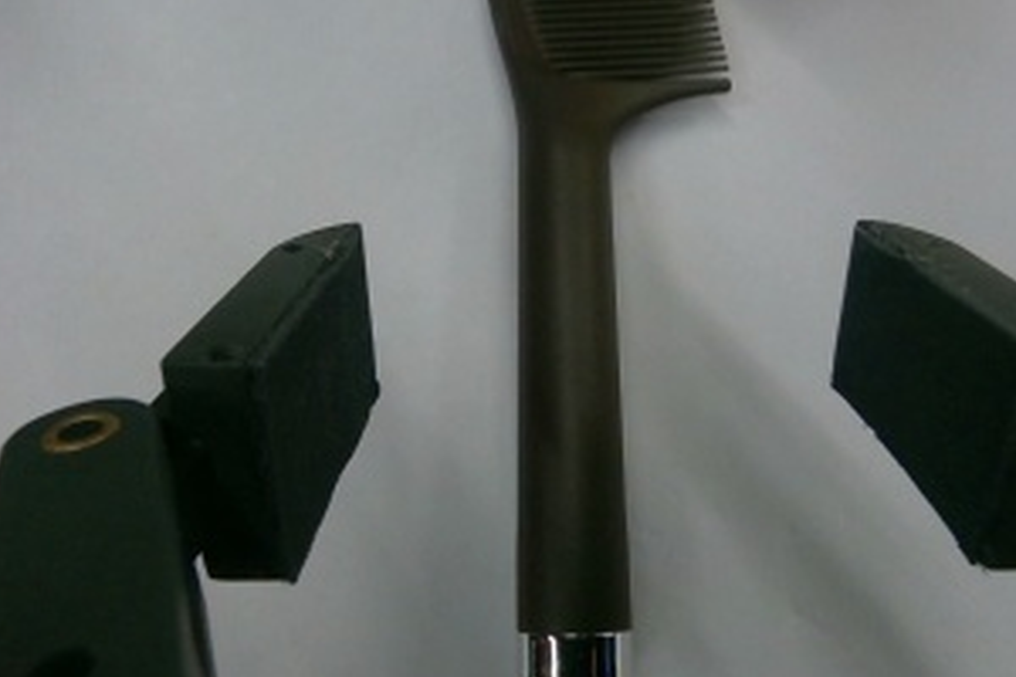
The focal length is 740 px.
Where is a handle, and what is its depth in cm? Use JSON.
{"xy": [574, 556], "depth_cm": 11.6}
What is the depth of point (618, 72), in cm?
15.5
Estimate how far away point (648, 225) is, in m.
0.15
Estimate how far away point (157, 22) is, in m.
0.19
